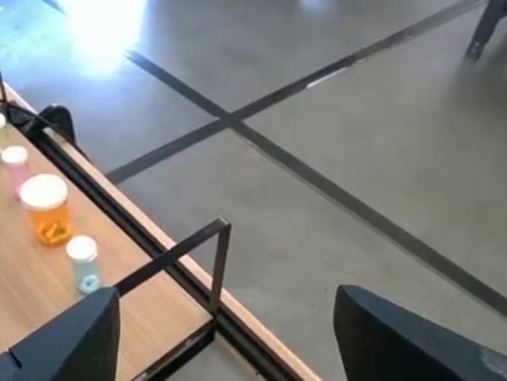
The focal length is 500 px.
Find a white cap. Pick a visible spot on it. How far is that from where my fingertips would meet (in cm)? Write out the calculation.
Where the fingertips would meet: at (241, 318), depth ~ 10.9 cm
White cap: at (44, 191), depth ~ 48.8 cm
Ahead = object depth - fingertip depth = 48.8 - 10.9 = 37.9 cm
Right of the fingertips ~ -15.6 cm
Down from the fingertips ~ -6.0 cm
Total distance = sqrt(ahead**2 + right**2 + down**2) = sqrt(37.9**2 + (-15.6)**2 + (-6.0)**2) = 41.4 cm
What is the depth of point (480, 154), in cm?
206.5
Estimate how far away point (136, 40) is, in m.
2.636
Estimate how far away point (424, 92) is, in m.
2.383
